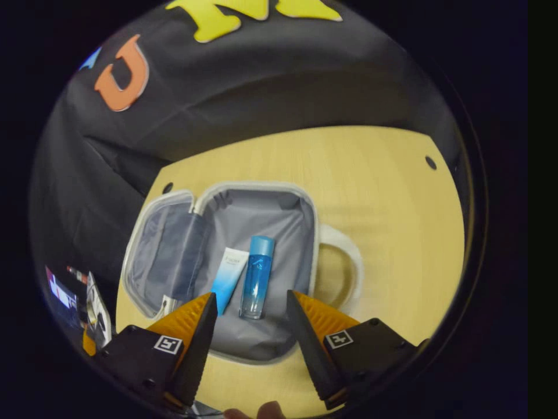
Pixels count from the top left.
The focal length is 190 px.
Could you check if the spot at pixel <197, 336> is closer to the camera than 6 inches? yes
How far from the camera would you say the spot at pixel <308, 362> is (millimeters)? The camera is 72 millimeters from the spot at pixel <308, 362>.
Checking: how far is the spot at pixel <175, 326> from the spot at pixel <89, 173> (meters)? approx 0.712 meters
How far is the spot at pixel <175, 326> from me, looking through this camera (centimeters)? Estimated at 7.8 centimeters.
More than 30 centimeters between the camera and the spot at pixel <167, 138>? yes
